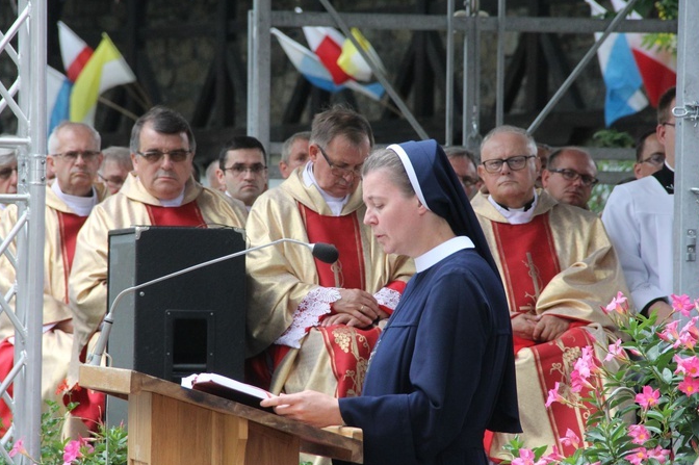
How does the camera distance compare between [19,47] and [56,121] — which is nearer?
[19,47]

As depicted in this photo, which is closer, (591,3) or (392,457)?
(392,457)

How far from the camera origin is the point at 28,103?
999 centimetres

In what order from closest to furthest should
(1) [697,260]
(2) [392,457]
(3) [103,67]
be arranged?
(2) [392,457]
(1) [697,260]
(3) [103,67]

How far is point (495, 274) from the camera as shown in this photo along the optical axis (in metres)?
6.49

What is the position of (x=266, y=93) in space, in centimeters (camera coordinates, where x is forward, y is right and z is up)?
(1493, -48, 80)

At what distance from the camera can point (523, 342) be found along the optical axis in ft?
38.2

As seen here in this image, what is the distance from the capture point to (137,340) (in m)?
10.0

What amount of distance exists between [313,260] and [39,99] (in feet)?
7.69

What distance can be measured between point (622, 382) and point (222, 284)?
8.94 feet

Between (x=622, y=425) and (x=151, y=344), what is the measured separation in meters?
2.90

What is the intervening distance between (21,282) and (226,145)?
15.5ft

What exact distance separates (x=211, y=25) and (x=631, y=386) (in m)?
19.6

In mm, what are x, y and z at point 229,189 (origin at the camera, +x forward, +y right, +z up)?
(14536, -672, 239)

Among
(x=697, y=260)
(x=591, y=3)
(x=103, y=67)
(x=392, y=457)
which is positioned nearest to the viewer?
(x=392, y=457)

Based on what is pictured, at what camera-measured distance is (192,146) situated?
12270mm

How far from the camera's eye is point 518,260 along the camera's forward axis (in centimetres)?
1243

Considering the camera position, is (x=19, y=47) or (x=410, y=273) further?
(x=410, y=273)

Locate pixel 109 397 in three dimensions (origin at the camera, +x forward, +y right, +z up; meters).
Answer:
(10.22, -0.94, -0.65)

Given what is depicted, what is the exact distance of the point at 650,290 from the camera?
40.8ft

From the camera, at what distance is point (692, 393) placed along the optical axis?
7567mm

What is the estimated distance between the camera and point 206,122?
2764cm

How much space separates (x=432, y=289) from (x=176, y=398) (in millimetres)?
715
